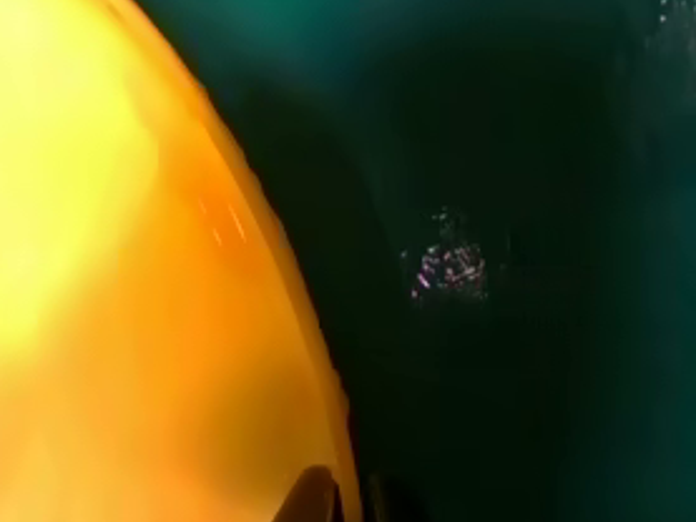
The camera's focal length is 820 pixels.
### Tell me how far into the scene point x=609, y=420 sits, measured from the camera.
The camera is 9.4cm from point x=609, y=420.

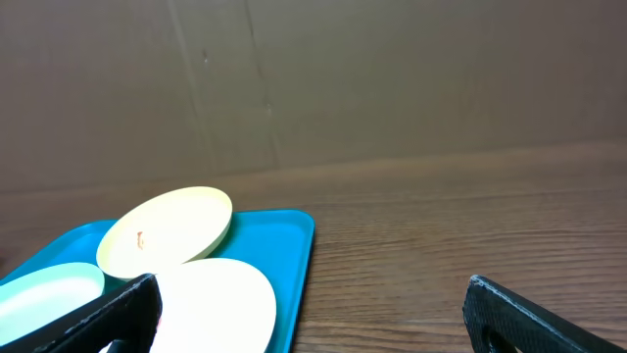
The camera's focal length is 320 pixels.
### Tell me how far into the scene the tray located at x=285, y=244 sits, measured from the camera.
The camera is 41.7cm from the tray located at x=285, y=244.

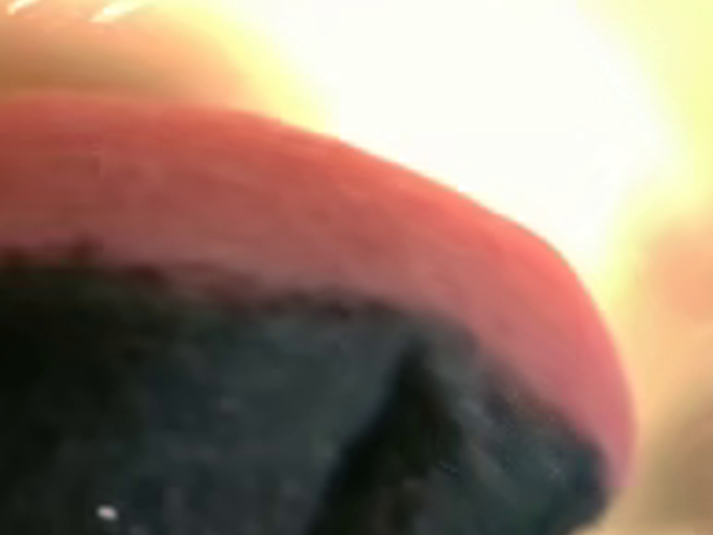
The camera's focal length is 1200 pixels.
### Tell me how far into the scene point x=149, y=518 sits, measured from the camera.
The camera is 8.0cm from point x=149, y=518.

